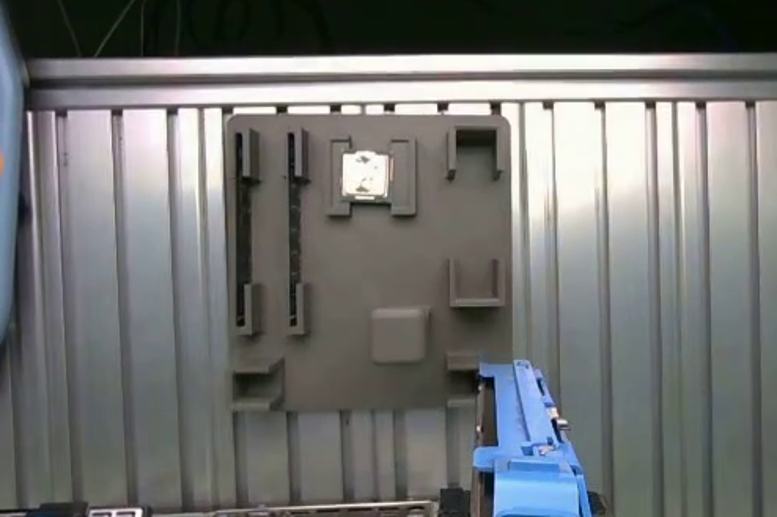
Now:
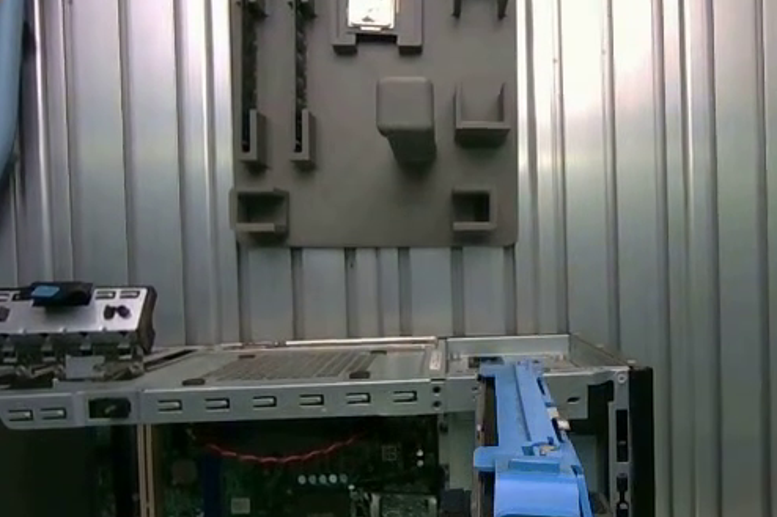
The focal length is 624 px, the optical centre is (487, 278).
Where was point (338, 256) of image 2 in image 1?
[334, 418]
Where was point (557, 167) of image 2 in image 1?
[551, 320]
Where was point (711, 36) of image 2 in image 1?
[706, 192]
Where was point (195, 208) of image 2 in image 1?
[191, 371]
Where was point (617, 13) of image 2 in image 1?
[611, 170]
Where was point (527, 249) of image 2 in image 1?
hidden
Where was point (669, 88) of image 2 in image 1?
[663, 239]
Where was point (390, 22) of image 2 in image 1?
[384, 191]
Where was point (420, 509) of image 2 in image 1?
out of view
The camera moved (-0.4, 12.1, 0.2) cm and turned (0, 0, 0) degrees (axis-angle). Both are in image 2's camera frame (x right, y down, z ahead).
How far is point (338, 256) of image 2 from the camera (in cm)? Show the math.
Match in image 1: (334, 418)
Lens distortion: small
With the camera's turn undone = (334, 418) rotated by (0, 0, 0) degrees = (334, 418)
Parallax in y = 418 - 256 = 162 px
Pixels from centre = 418 - 278 = 140 px
Depth = (focal length * move down - pixels from centre * move ahead) / parallax = (624 * 12.1 - 140 * 0.2) / 162 = (7550.4 - 28) / 162 = 7522.4 / 162 = 46.4 cm
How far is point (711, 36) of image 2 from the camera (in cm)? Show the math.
Match in image 1: (706, 192)
Lens distortion: small
With the camera's turn undone = (706, 192) rotated by (0, 0, 0) degrees = (706, 192)
Parallax in y = 192 - 36 = 156 px
Pixels from centre = 192 - 278 = -86 px
Depth = (focal length * move down - pixels from centre * move ahead) / parallax = (624 * 12.1 - (-86) * 0.2) / 156 = (7550.4 - (-17.2)) / 156 = 7567.6 / 156 = 48.5 cm
